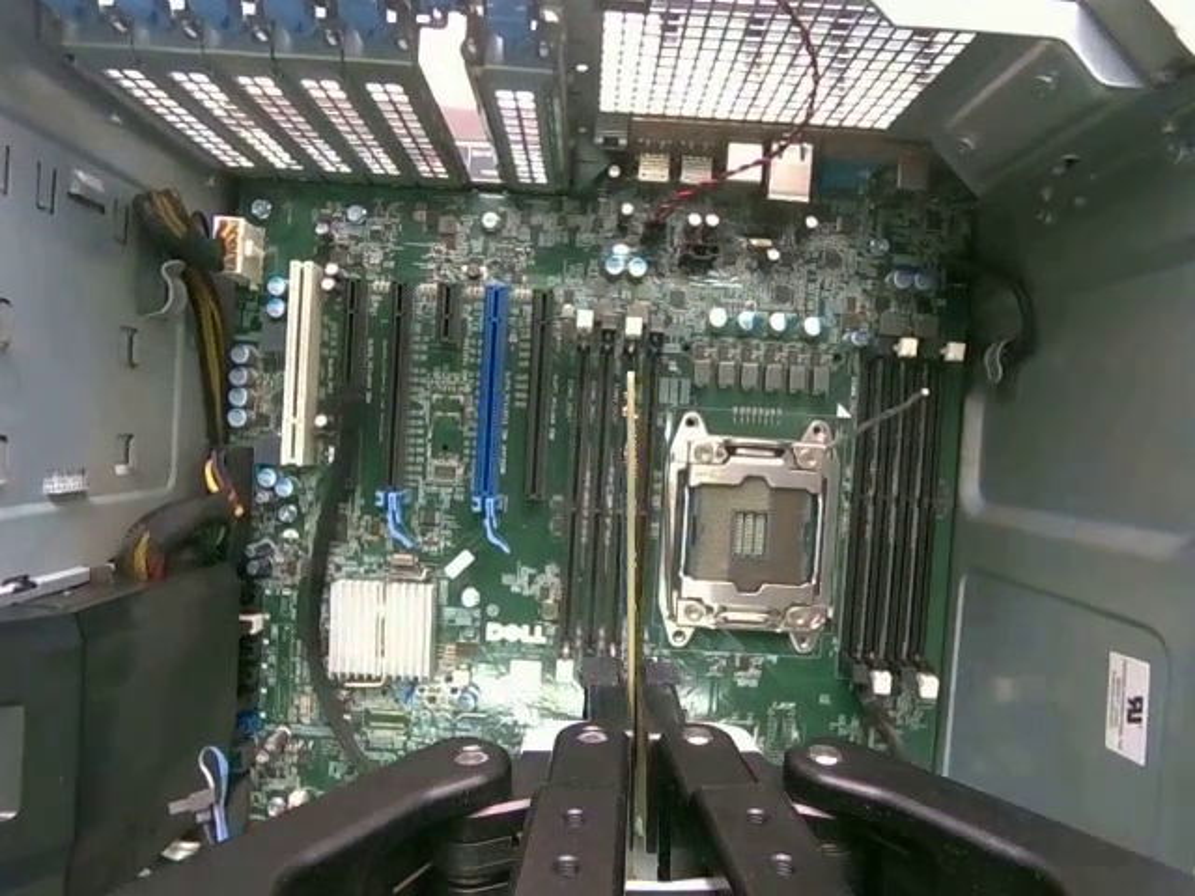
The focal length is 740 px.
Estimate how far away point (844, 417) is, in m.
0.328
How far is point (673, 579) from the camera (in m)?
0.326
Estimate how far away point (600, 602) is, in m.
0.325
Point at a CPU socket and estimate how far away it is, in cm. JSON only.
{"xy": [749, 503], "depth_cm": 32.5}
